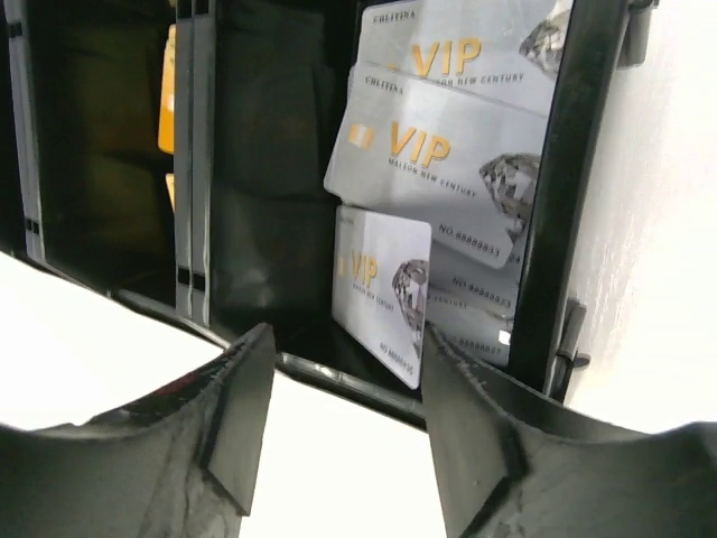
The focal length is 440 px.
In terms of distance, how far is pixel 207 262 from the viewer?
154 millimetres

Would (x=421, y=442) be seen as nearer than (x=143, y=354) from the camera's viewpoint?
Yes

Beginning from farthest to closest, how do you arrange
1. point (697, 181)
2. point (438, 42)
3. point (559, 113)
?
1. point (438, 42)
2. point (697, 181)
3. point (559, 113)

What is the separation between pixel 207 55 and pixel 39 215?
0.453 feet

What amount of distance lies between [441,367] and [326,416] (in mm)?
140

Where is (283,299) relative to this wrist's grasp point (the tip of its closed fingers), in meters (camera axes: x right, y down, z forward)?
(-0.028, -0.008, 0.041)

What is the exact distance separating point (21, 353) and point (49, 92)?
0.349 m

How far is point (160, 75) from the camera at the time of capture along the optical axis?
0.798ft

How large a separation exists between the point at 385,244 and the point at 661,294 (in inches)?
3.80

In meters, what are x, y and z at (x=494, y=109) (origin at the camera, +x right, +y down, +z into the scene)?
(0.048, -0.058, 0.154)

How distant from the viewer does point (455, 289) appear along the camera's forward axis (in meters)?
0.172

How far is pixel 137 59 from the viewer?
0.232 m

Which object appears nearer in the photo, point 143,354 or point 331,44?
point 331,44

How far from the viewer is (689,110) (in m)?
0.135

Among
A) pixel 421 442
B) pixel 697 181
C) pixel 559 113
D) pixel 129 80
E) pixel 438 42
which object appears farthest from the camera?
pixel 129 80

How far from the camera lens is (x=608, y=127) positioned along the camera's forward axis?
0.147 meters

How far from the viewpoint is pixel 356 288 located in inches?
7.45

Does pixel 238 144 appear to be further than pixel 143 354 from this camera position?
No

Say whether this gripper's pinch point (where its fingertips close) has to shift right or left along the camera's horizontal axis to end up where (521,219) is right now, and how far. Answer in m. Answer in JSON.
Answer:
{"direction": "right", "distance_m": 0.061}

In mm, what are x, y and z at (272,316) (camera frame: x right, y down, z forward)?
(-36, 18, 185)

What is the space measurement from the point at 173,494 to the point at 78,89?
8.85 inches

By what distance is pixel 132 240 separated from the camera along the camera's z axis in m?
0.253

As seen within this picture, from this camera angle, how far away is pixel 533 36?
0.144 meters

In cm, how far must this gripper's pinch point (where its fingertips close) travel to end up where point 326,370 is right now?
3.4

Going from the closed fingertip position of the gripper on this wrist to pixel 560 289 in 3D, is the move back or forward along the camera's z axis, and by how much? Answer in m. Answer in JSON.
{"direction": "back", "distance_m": 0.044}

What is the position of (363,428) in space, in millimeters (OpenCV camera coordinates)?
(3, 80, 224)

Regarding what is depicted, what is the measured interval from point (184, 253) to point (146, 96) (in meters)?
0.135
